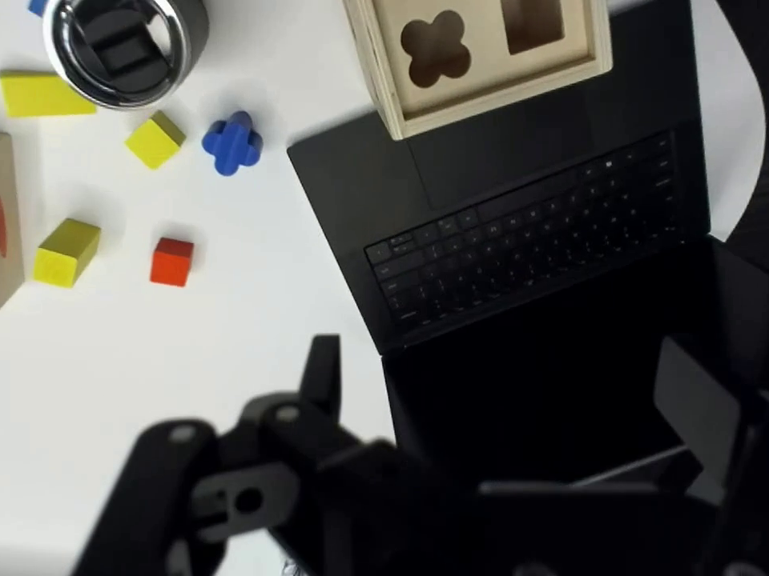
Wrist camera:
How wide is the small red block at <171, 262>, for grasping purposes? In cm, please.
3.2 cm
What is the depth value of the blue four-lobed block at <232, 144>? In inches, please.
17.0 in
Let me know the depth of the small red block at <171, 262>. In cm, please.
49.6 cm
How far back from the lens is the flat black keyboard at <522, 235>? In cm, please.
54.7 cm
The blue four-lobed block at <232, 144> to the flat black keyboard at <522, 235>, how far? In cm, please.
27.2 cm
